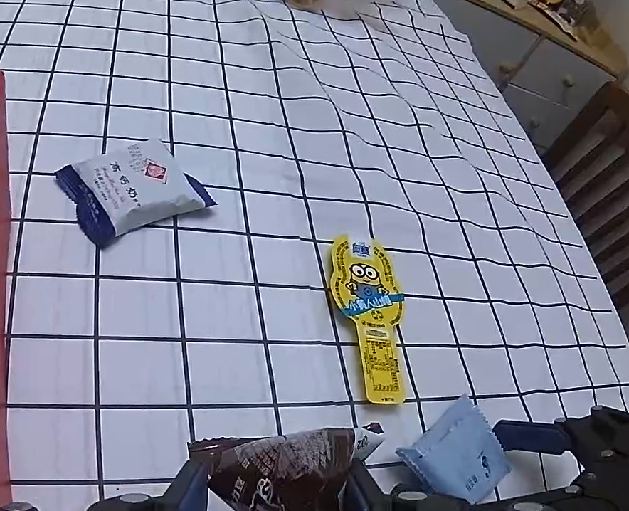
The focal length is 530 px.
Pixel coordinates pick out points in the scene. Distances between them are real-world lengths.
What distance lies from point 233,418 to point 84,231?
0.451 ft

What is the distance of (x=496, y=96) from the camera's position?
0.631 meters

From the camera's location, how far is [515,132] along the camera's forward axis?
59.2 centimetres

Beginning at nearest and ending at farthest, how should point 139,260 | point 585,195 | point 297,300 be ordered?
point 139,260, point 297,300, point 585,195

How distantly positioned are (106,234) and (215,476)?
0.651ft

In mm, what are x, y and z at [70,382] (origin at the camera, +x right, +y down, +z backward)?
(-120, 60, -237)

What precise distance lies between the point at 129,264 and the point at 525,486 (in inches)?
11.29

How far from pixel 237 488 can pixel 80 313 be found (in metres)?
0.173

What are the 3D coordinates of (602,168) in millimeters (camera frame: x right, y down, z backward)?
(653, -221, -1081)

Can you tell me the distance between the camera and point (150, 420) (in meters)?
0.243

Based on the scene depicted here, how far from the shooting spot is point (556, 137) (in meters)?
1.170

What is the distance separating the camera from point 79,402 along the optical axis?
0.233 metres

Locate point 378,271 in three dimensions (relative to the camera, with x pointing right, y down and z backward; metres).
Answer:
(0.042, 0.010, -0.350)

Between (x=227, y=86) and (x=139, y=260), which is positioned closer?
(x=139, y=260)

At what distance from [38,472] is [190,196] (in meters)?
0.181

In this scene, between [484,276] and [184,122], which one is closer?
[184,122]

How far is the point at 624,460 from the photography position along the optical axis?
22.1 centimetres

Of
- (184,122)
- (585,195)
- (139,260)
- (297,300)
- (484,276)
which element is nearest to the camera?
(139,260)

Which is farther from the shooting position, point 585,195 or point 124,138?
point 585,195

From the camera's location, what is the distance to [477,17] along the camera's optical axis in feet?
2.810

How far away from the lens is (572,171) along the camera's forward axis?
1149 millimetres

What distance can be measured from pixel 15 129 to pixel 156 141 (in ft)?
0.329

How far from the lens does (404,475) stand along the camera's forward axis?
28.0 centimetres
